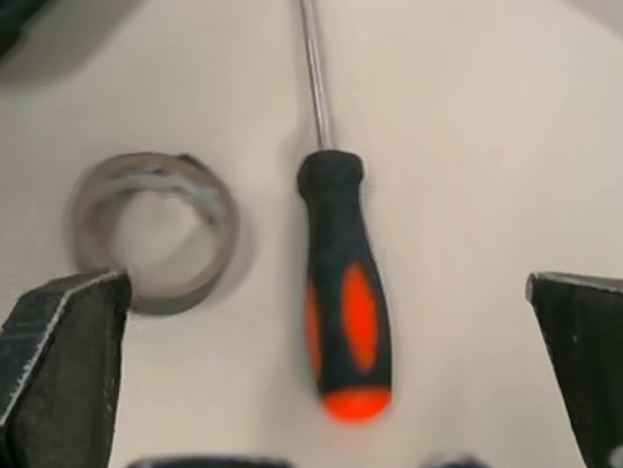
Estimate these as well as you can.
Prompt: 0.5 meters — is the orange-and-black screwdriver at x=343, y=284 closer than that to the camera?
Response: Yes

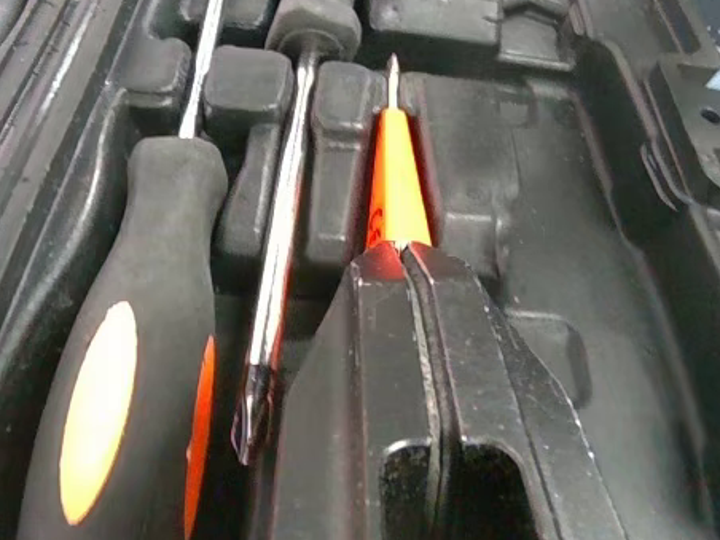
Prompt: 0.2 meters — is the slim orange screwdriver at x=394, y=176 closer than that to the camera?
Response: Yes

